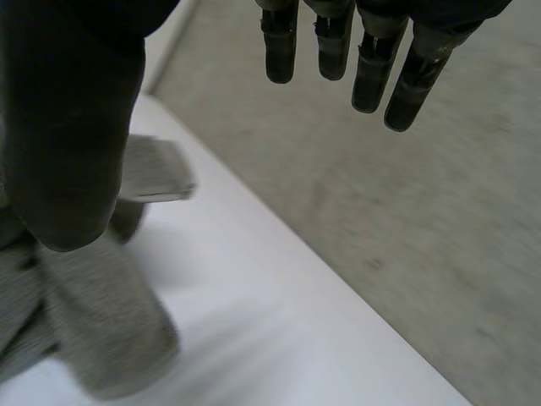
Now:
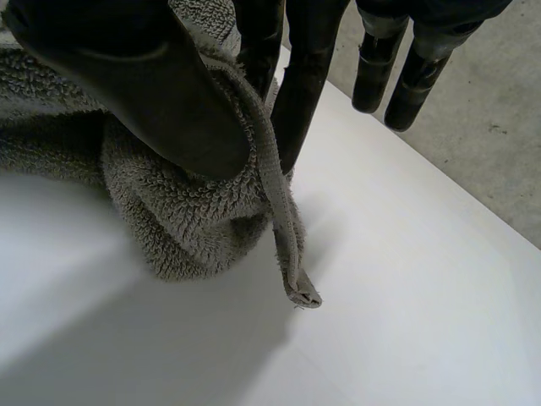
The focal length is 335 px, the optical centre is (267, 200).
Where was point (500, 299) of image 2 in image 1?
out of view
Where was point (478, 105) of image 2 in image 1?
[464, 308]
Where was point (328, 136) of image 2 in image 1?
[319, 339]
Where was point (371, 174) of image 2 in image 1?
[360, 386]
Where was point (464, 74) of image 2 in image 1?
[449, 277]
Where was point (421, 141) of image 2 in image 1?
[412, 333]
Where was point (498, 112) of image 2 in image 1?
[484, 319]
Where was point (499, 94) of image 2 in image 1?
[483, 302]
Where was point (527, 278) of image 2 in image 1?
out of view
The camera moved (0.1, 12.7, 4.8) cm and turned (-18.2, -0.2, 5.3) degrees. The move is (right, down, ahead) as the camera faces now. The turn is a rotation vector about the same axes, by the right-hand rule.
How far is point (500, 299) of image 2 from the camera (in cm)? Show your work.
In image 1: out of view, so can't triangulate
Depth by eye: about 40.9 cm
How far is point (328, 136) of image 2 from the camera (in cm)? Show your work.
In image 1: (319, 339)
Lens distortion: small
Corrected for the turn = (319, 339) rotated by (18.2, 0.2, -5.3) degrees = (323, 221)
Shift in y = 221 - 136 = 85 px
Pixels from centre = 221 - 200 = 21 px
Depth = (focal length * move down - pixels from centre * move ahead) / shift = (335 * 12.7 - 21 * 4.8) / 85 = (4254.5 - 100.8) / 85 = 4153.7 / 85 = 48.9 cm
